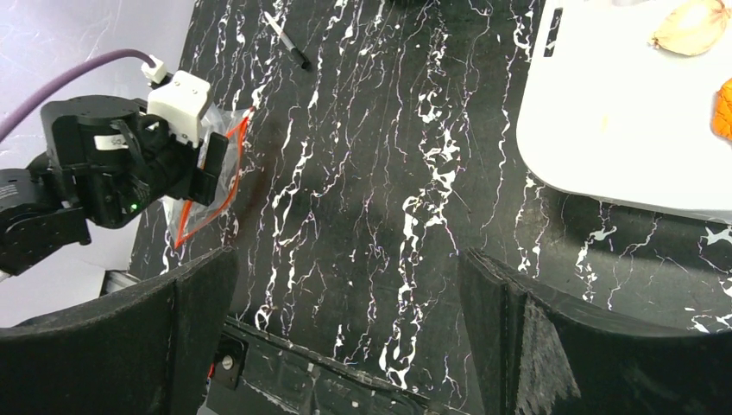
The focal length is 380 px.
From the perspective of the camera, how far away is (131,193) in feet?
1.183

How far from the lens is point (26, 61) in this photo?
59.3cm

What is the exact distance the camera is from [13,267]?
1.022 feet

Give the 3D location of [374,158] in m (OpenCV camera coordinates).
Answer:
(0.010, -0.068, 0.483)

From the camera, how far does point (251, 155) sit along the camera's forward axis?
0.602m

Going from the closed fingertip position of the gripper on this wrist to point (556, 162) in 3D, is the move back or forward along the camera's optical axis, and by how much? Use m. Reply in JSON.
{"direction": "forward", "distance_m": 0.091}

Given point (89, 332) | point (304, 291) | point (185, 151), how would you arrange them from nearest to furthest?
point (89, 332)
point (185, 151)
point (304, 291)

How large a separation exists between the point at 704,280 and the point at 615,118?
0.519ft

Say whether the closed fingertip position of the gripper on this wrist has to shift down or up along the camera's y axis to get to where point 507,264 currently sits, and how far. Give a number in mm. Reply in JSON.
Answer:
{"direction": "down", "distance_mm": 36}

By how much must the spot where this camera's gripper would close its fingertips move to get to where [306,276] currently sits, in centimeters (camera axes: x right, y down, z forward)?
(-7.2, 7.0, 35.5)

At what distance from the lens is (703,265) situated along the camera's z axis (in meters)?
0.304

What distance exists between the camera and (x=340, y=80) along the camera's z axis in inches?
21.05

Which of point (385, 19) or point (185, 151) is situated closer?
point (185, 151)

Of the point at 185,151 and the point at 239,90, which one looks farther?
the point at 239,90

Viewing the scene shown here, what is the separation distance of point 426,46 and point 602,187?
32.3 cm

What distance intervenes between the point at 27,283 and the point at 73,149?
496 mm

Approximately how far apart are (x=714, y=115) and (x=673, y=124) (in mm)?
27

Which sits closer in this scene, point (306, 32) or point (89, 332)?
point (89, 332)

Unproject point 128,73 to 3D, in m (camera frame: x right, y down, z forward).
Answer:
(-0.458, -0.265, 0.712)

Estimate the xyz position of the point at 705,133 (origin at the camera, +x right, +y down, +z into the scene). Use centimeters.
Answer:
(28.9, -6.6, 31.6)

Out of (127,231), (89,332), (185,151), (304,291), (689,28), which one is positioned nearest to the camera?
(89,332)

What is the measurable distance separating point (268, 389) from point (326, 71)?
1.498 feet

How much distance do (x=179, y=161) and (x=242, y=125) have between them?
0.616ft

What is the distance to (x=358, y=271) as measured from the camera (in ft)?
1.525

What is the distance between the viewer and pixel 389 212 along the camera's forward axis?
0.458 m

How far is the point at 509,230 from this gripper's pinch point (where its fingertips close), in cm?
28.2

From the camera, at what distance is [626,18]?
0.360m
